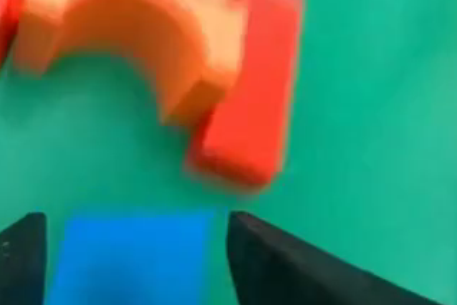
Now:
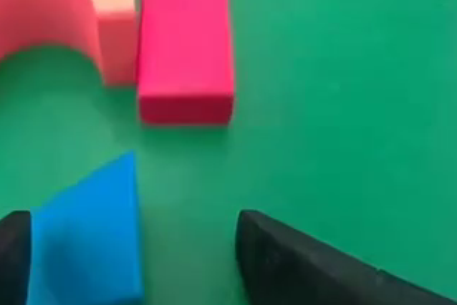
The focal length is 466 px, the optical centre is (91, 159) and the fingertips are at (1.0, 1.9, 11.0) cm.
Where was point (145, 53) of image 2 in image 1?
[216, 112]
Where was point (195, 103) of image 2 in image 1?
[242, 171]
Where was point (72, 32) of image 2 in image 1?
[152, 61]
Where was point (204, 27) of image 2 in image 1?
[266, 111]
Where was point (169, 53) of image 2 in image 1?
[236, 120]
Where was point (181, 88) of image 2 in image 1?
[239, 155]
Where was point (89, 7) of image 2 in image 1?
[195, 59]
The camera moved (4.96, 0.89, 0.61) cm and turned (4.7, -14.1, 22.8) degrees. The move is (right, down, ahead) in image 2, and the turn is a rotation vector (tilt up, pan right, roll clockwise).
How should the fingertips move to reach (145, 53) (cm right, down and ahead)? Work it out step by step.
Match in image 1: (216, 112)
Lens distortion: small
With the camera's turn undone = (216, 112) rotated by (-4.7, 14.1, -22.8) degrees = (321, 74)
Shift in x = 321 - 145 = 176 px
Pixels from centre = 321 - 91 = 230 px
Depth = (focal length · move right - pixels from centre · move ahead) / shift = (466 · 4.96 - 230 · 0.61) / 176 = (2311.36 - 140.3) / 176 = 2171.06 / 176 = 12.3 cm
Right of the camera = (x - centre x) · depth / focal length = (145 - 91) · 12.3 / 466 = 1.4 cm
Down from the camera = (y - centre y) · depth / focal length = (53 - 159) · 12.3 / 466 = -2.8 cm
Offset = (right, down, depth) - fingertips = (1.4, -2.8, 12.3) - (1.0, 1.9, 11.0) = (0.4, -4.7, 1.3) cm
Would the fingertips close on that exact spot? no
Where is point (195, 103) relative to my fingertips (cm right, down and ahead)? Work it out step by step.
Match in image 1: (242, 171)
Lens distortion: small
With the camera's turn undone = (242, 171) rotated by (-4.7, 14.1, -22.8) degrees = (379, 121)
Shift in x = 379 - 195 = 184 px
Pixels from centre = 379 - 91 = 288 px
Depth = (focal length · move right - pixels from centre · move ahead) / shift = (466 · 4.96 - 288 · 0.61) / 184 = (2311.36 - 175.68) / 184 = 2135.68 / 184 = 11.6 cm
Right of the camera = (x - centre x) · depth / focal length = (195 - 91) · 11.6 / 466 = 2.6 cm
Down from the camera = (y - centre y) · depth / focal length = (103 - 159) · 11.6 / 466 = -1.4 cm
Offset = (right, down, depth) - fingertips = (2.6, -1.4, 11.6) - (1.0, 1.9, 11.0) = (1.6, -3.3, 0.6) cm
Would the fingertips close on that exact spot? no
